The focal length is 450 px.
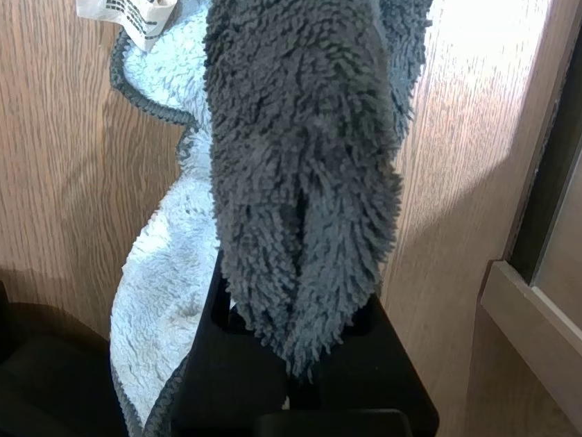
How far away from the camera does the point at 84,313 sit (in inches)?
18.76

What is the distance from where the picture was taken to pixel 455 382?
0.493 meters

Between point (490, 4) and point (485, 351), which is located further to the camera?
point (485, 351)

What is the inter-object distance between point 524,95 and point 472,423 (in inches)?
14.15

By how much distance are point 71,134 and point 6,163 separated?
7.9 centimetres

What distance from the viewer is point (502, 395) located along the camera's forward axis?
1.624ft

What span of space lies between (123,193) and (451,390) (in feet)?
1.321

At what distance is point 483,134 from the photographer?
37.6cm

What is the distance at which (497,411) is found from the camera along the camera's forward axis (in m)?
0.505

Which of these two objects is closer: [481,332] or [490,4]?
[490,4]

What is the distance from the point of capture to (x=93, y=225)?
43.1 centimetres

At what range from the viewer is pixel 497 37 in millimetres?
342

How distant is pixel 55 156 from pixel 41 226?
0.266 feet

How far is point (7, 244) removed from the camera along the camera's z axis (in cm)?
44.3

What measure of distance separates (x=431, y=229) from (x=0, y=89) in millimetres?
414

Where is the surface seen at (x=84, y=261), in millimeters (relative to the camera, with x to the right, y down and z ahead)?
(-217, 46, 449)

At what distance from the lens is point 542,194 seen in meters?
0.382

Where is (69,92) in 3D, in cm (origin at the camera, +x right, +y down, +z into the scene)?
(-19.8, -11.3, 37.6)

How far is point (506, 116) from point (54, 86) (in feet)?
1.255

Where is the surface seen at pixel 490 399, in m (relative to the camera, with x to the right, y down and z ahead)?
(0.212, 0.193, 0.498)
